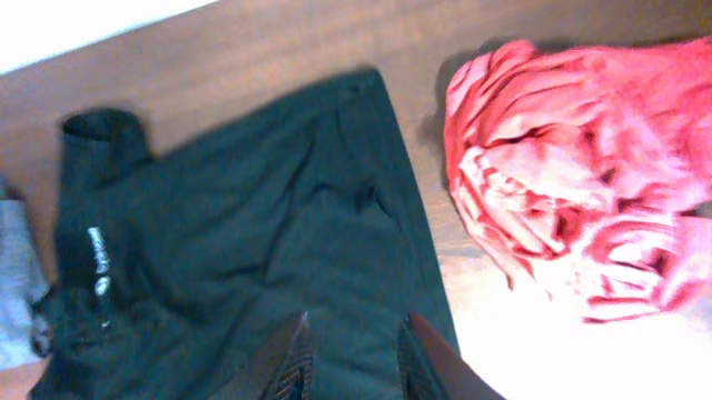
In this image, is the surface at column 607, row 376 over 0.2 meters away from the camera? (Y/N)
=> Y.
In this image, is the surface at column 131, row 250 over 0.72 meters away from the camera? (Y/N)
=> N.
In this image, is the surface at column 208, row 66 over 1 meter away from the camera? (Y/N)
=> N.
In this image, is the surface at column 38, row 75 over 0.31 meters away from the camera? (Y/N)
=> Y.
In this image, is the surface at column 615, row 30 over 0.6 meters away from the camera? (Y/N)
=> N.
In this image, is the surface at column 57, row 163 over 0.4 meters away from the camera? (Y/N)
=> Y.
What's the range from the camera to the surface at column 286, row 90 in meters? Digits only.
=> 0.475
